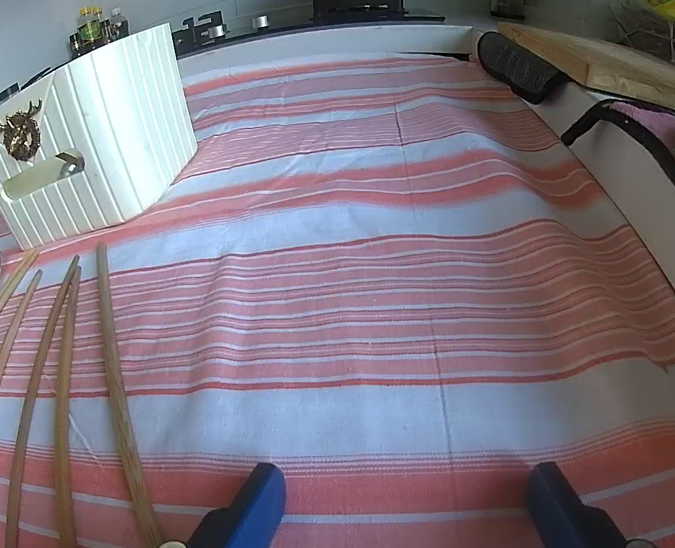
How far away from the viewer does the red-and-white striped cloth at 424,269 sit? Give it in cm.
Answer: ~17.4 centimeters
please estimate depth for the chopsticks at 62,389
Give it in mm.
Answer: ~154 millimeters
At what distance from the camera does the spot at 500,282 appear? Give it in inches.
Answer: ~6.3 inches
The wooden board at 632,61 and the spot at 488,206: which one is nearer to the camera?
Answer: the spot at 488,206
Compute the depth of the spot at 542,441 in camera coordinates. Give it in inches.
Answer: ~4.2 inches
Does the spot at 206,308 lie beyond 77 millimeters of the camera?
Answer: yes
